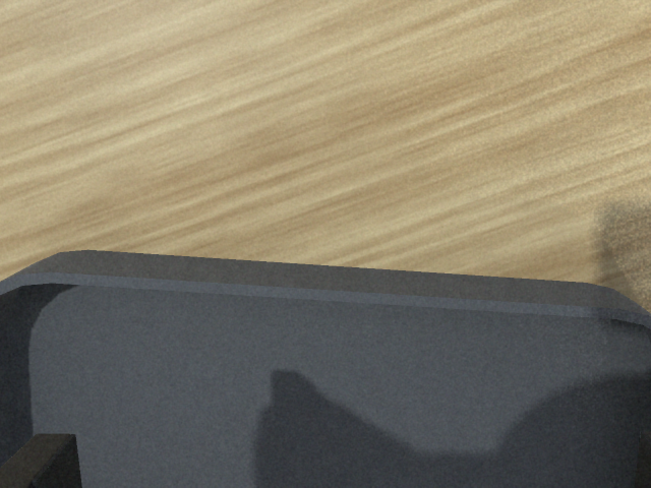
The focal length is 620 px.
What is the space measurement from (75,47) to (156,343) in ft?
0.303

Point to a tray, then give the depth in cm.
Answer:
(314, 375), 20.3 cm

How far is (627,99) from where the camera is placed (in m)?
0.181

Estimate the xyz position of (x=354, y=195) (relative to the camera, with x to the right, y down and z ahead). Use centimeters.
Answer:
(0.9, -1.5, 19.1)

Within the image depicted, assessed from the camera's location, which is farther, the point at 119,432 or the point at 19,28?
the point at 119,432

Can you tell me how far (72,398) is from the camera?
0.683ft

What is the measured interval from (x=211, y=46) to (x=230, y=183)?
40 millimetres

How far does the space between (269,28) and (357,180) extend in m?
0.051

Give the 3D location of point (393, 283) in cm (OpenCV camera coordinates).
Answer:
(2.0, 1.2, 18.2)

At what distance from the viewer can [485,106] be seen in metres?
0.183

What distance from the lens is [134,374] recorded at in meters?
0.205

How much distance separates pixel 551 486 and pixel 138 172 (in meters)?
0.172

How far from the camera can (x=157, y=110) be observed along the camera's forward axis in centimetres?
18.8

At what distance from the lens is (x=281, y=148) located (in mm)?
189

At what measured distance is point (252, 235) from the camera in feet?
0.642

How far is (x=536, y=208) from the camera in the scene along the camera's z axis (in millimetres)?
190
